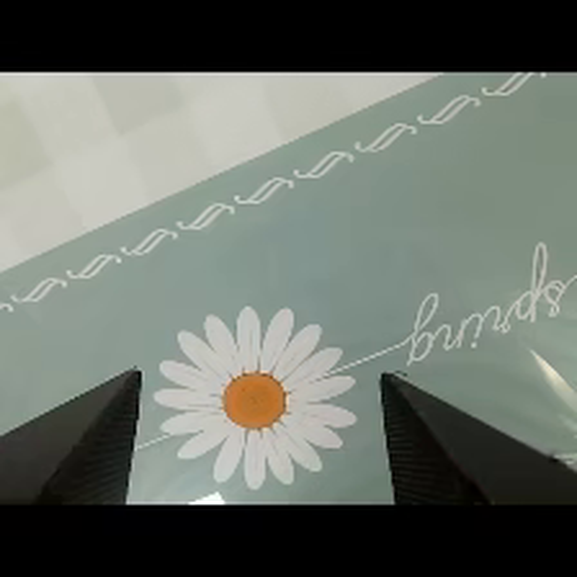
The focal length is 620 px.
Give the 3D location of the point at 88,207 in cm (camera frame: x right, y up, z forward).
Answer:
(-9.8, 5.0, 33.7)

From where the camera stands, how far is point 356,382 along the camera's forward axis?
368 millimetres

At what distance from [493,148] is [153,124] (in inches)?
7.10

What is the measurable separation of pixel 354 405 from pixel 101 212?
184mm

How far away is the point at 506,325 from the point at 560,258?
47 mm

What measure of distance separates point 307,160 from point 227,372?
130 millimetres

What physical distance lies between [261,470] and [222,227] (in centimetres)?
15.4

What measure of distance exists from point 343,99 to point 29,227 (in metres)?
0.184

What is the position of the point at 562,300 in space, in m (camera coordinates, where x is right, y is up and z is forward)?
(0.168, -0.001, 0.353)

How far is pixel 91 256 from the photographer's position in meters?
0.346

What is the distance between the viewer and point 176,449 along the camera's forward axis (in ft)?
1.250

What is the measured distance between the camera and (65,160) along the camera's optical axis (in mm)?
330

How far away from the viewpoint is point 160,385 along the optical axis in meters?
0.369

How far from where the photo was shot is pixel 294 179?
13.12 inches

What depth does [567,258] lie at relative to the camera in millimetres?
346

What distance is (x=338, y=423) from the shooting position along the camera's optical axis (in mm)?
376

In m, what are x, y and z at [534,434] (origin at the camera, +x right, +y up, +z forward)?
(0.162, -0.083, 0.377)

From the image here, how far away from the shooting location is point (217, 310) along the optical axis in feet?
1.164
